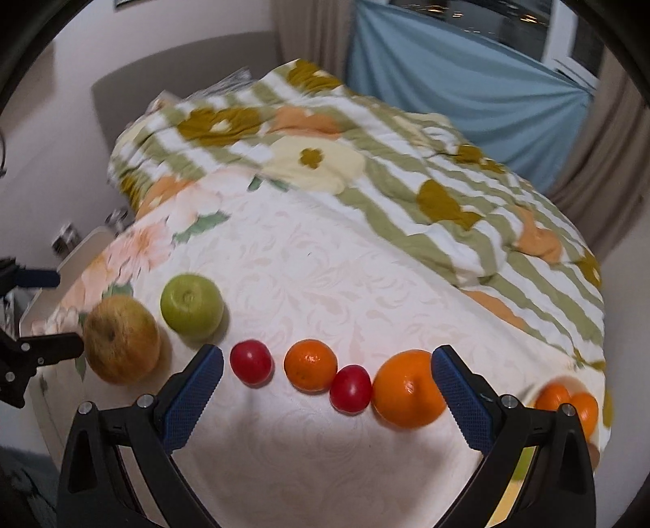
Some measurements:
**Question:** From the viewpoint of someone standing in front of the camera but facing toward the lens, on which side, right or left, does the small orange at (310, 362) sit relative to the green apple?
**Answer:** left

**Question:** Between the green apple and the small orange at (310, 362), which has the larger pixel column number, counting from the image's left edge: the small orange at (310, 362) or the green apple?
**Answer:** the small orange

